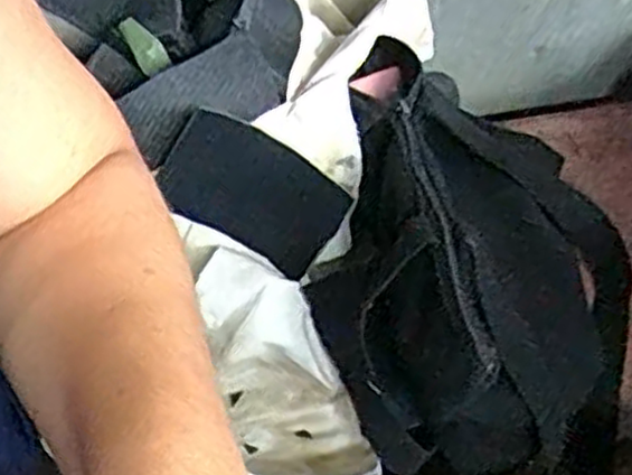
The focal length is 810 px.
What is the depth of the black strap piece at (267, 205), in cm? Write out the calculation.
Endpoints: (172, 143), (333, 237)
Real size ~ 11.3 cm
Apparent size = sqrt((333 - 172)**2 + (237 - 143)**2) = 186 px
Distance = focal length * real size / apparent size = 810 * 11.3 / 186 = 49.2 cm
